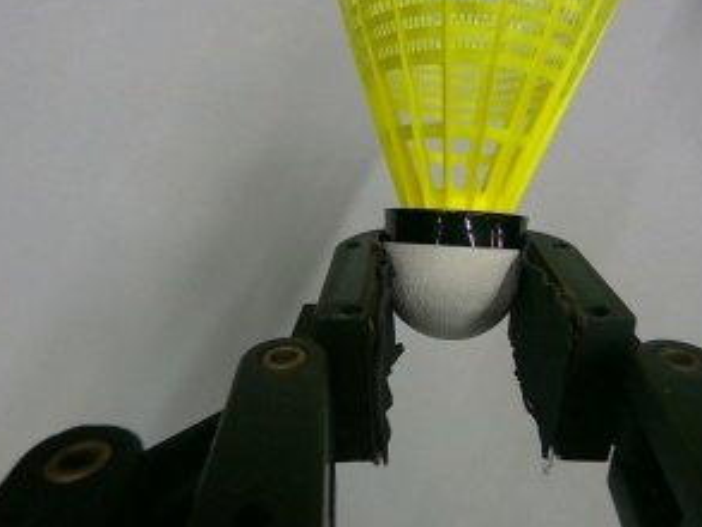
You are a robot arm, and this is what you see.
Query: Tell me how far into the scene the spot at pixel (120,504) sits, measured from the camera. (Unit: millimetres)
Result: 56
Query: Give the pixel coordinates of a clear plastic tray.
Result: No clear plastic tray in this image.
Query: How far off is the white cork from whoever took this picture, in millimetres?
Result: 94
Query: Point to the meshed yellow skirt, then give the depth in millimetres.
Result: (482,73), 83 mm
